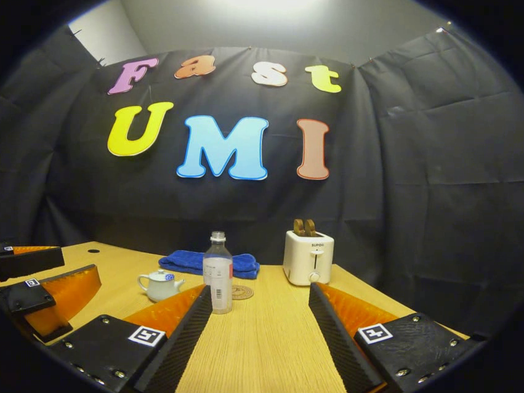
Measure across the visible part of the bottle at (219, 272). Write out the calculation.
Physical size ≈ 5.6 cm
Opposite edges: (202, 272), (233, 272)
Size in the image = 233 - 202 = 31 px
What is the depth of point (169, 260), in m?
0.56
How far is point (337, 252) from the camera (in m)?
0.73
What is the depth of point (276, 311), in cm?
35.5
